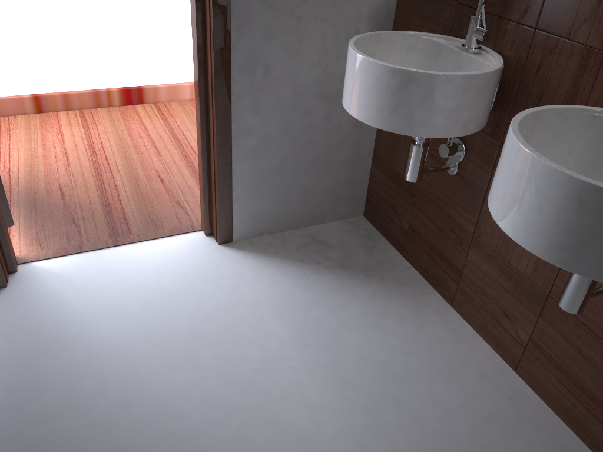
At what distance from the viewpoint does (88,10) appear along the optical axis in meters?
2.85

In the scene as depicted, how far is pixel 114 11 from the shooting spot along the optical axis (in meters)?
2.91

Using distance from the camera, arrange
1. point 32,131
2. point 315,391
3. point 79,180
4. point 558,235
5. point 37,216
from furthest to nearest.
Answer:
point 32,131 > point 79,180 > point 37,216 > point 315,391 > point 558,235

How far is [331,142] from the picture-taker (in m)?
2.04

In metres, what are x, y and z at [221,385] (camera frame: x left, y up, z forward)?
(0.23, -0.46, 1.51)

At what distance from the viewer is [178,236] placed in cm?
210

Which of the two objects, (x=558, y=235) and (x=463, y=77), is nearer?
(x=558, y=235)

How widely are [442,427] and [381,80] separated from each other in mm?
949

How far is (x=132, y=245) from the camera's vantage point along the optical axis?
2.04 metres

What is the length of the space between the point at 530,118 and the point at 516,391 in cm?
88

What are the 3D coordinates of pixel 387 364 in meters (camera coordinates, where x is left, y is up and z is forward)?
(-0.27, -0.43, 1.62)

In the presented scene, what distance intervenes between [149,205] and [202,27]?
0.88 metres

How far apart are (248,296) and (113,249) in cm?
59

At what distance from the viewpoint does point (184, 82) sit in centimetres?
329

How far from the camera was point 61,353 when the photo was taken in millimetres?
1569

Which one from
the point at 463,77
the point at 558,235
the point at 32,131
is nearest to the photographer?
the point at 558,235

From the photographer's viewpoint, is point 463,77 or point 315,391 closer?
point 463,77

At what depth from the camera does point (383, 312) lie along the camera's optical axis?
181cm

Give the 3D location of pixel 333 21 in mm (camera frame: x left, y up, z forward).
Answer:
(-109, 694, 1770)

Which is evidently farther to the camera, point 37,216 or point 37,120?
point 37,120

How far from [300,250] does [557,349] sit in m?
0.98

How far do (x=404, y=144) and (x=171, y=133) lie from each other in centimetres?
148

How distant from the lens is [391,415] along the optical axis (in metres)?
1.46
